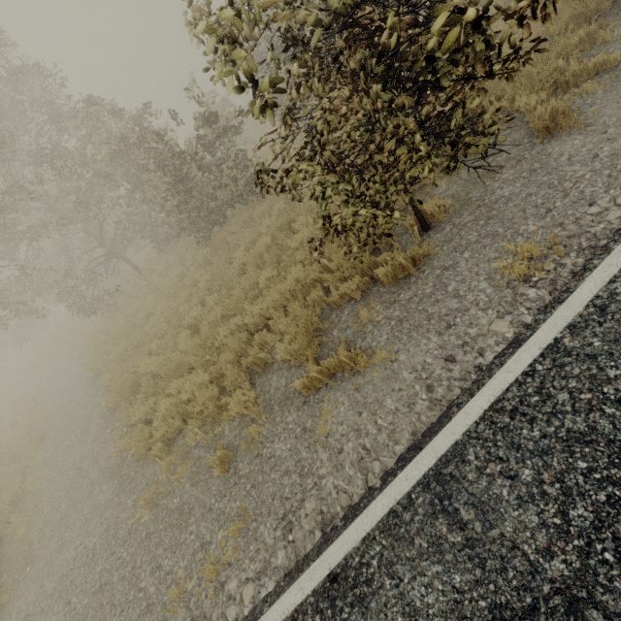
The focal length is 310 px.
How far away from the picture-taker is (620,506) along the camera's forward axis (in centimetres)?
200

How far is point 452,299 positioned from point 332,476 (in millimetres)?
2654

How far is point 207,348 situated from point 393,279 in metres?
4.62

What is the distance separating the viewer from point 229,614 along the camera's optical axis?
328 cm

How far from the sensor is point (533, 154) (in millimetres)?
4781

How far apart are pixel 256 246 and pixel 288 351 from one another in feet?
14.4

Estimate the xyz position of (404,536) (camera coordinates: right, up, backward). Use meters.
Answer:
(0.80, -1.92, -2.65)

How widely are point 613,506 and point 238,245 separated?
10411mm

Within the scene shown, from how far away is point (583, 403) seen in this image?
245cm

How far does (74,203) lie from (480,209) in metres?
15.5

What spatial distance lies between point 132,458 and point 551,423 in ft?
25.5

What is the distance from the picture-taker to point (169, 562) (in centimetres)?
425

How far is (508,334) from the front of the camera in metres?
3.30

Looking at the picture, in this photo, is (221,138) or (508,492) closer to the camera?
(508,492)

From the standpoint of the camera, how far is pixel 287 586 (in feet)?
9.87

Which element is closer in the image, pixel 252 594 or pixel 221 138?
pixel 252 594

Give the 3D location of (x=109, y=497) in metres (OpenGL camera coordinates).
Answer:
(-4.19, -3.88, -6.46)

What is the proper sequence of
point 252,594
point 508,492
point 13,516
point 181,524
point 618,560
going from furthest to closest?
point 13,516 > point 181,524 > point 252,594 > point 508,492 > point 618,560

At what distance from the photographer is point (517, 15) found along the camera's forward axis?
1714 millimetres

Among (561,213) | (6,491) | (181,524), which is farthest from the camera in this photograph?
(6,491)

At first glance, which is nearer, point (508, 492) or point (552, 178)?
point (508, 492)

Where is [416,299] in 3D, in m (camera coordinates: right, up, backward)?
(1.52, 0.16, -4.43)

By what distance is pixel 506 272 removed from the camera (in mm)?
3725
